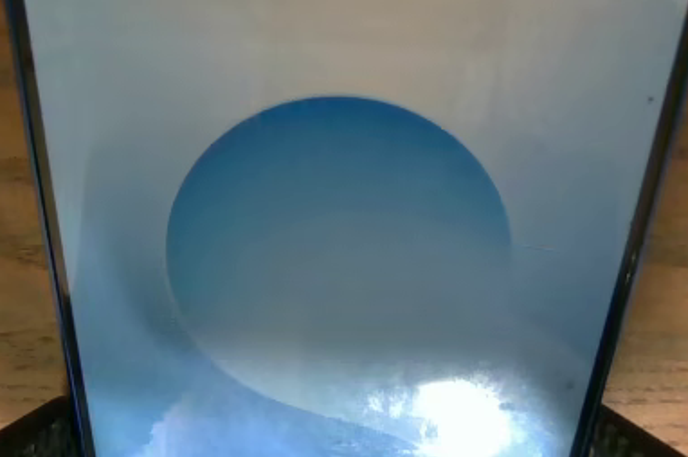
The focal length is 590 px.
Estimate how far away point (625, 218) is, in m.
0.07
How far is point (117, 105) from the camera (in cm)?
6.7
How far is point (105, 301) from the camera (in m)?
0.08
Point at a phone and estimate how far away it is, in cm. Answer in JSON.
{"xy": [352, 87], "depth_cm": 6.6}
